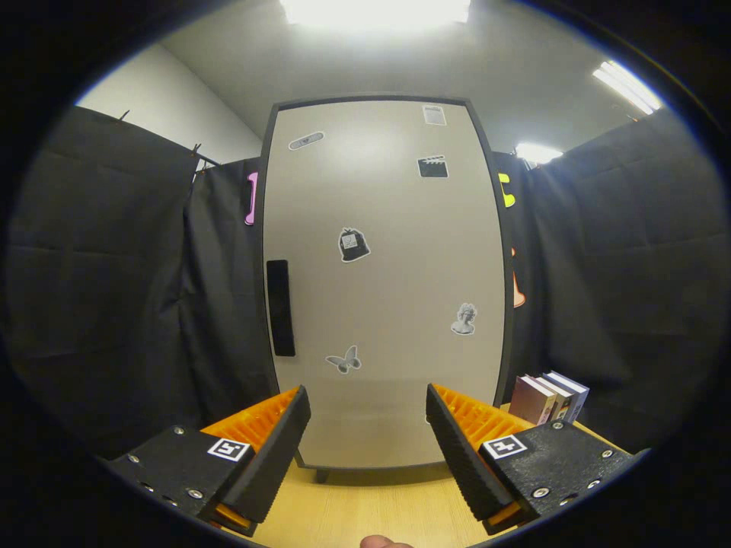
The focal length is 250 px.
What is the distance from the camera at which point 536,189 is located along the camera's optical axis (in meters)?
0.952

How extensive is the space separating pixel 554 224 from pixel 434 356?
98.8cm

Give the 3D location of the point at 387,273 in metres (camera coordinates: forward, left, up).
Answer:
(0.355, -0.031, 0.001)

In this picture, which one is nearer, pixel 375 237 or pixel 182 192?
pixel 375 237

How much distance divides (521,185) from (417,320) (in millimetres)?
1146

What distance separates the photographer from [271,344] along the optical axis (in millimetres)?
356

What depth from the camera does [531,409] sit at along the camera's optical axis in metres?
0.386

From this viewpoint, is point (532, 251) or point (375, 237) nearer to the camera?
point (375, 237)

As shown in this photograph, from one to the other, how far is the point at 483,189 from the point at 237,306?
91.4 cm

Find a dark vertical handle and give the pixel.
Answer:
(280, 308)

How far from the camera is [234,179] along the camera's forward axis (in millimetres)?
1059

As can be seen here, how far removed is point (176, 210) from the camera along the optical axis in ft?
2.896

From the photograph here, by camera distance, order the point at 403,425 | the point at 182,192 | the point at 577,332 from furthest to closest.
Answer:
the point at 182,192, the point at 577,332, the point at 403,425

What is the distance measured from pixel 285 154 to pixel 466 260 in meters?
0.360

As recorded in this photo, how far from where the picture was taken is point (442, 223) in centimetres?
35.2

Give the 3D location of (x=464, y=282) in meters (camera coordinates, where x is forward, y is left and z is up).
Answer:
(0.349, -0.145, -0.014)

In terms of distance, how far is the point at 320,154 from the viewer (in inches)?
14.45

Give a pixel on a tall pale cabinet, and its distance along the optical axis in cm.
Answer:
[380, 282], 35.5 cm

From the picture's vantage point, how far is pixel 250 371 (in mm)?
813

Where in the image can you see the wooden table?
(365, 510)
